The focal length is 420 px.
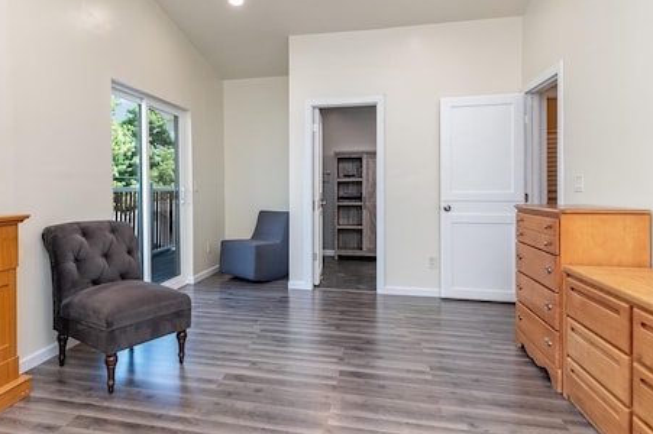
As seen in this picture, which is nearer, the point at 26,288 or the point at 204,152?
the point at 26,288

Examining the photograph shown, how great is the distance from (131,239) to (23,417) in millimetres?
1293

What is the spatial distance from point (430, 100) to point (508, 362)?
2663 millimetres

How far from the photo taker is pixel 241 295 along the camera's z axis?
4.45 m

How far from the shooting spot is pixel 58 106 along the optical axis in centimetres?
264

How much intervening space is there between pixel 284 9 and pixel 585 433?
3994 mm

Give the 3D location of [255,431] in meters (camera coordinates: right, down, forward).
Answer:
(-0.35, 1.01, 2.02)

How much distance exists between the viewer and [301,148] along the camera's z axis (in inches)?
184

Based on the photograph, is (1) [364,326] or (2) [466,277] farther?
(2) [466,277]

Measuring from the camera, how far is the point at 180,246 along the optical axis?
4.81m

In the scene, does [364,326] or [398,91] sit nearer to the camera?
[364,326]

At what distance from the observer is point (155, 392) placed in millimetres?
2330

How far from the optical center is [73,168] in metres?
2.82

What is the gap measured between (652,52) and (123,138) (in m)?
3.77

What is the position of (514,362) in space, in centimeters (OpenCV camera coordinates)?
(120, 93, 299)

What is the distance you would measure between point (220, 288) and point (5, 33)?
3238 mm

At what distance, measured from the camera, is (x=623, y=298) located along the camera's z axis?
193cm

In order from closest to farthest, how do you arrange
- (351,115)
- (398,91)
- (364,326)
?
(364,326)
(398,91)
(351,115)

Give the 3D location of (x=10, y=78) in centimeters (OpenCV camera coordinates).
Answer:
(-191, -84, 226)

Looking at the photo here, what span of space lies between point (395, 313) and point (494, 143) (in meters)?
1.95

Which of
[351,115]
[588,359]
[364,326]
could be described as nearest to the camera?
[588,359]

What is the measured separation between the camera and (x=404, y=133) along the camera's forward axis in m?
4.57

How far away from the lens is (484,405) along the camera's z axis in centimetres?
239
